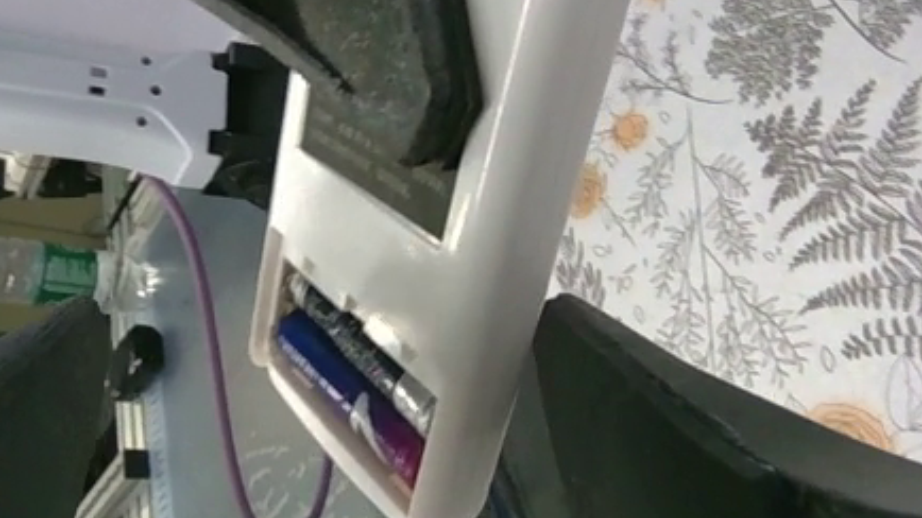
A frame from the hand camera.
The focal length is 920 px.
Would lining up on the black label mean heading right? (yes/no) yes
